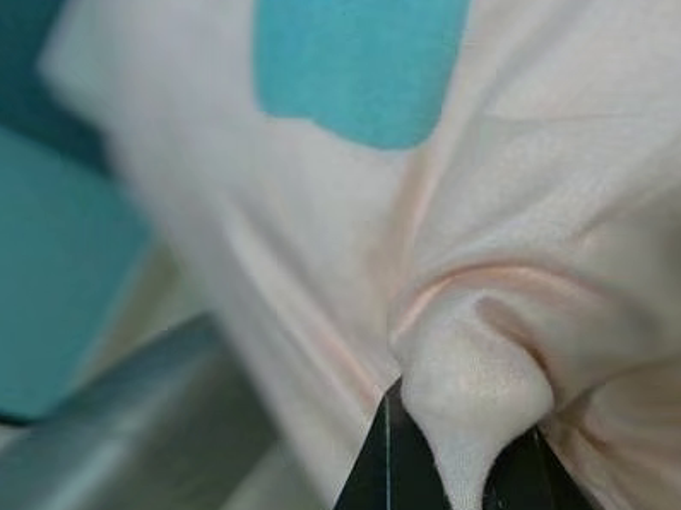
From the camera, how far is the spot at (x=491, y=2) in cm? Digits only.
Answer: 10.9
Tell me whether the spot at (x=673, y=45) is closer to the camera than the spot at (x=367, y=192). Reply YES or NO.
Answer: YES.
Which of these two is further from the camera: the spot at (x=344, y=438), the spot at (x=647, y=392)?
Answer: spot at (x=344, y=438)
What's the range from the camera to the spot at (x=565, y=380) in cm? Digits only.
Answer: 8.1
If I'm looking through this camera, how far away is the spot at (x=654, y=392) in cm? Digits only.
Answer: 8.6
